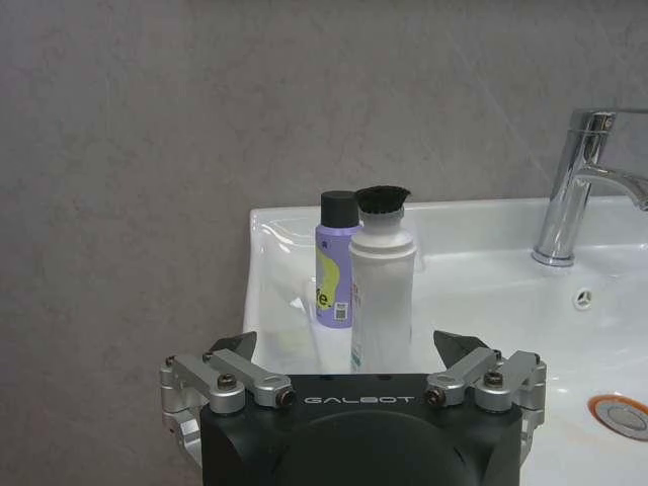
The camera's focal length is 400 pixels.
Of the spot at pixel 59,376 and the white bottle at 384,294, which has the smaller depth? the white bottle at 384,294
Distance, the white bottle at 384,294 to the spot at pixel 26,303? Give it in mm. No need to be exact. ~494 mm
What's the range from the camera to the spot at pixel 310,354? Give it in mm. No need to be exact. ~304 mm
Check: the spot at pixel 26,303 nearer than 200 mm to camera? nope
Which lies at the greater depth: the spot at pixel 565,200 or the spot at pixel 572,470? the spot at pixel 565,200
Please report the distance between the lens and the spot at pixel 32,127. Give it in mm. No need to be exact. ~434 mm
